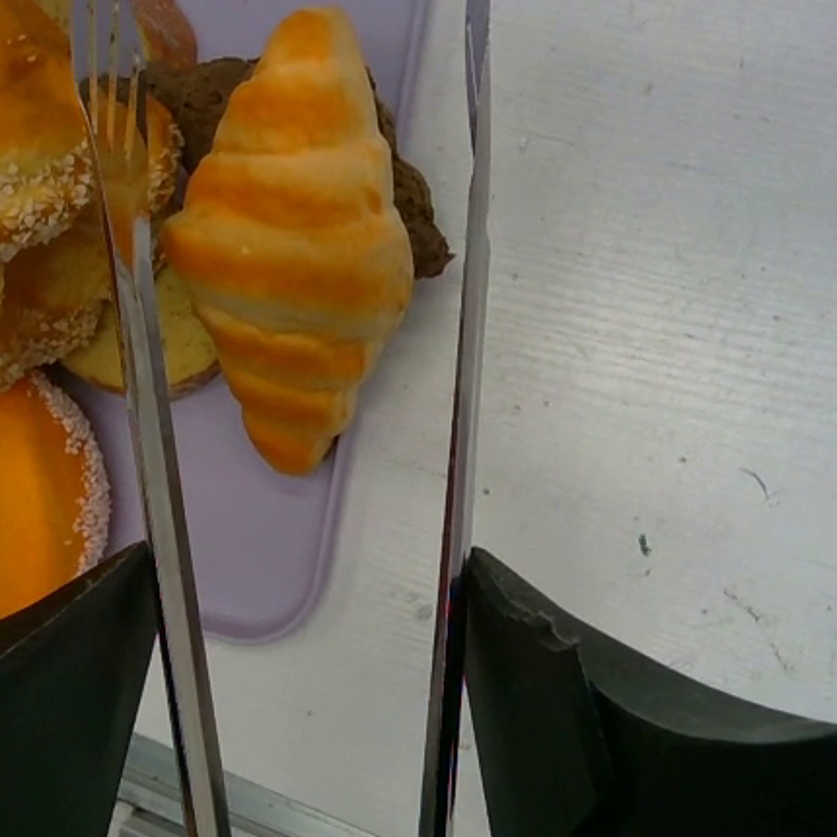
Question: I need the length of the croissant at (x=296, y=242). Give it in m.
Answer: 0.115

Question: Would a 0.03 m slot accommodate the croissant at (x=296, y=242) widthwise?
Answer: Nope.

Question: Need the farther of the tray at (x=271, y=555) and the croissant at (x=296, y=242) from the camera.
Answer: tray

